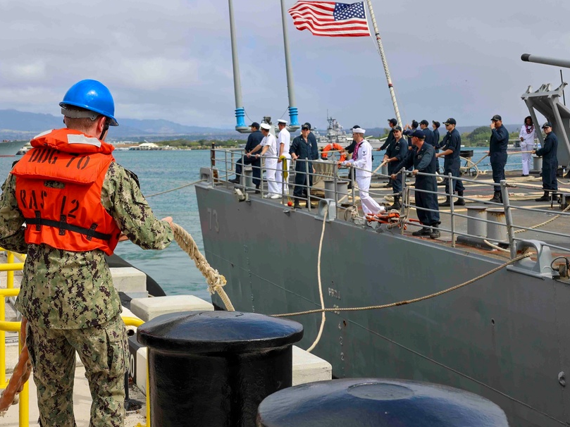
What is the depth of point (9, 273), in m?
6.852
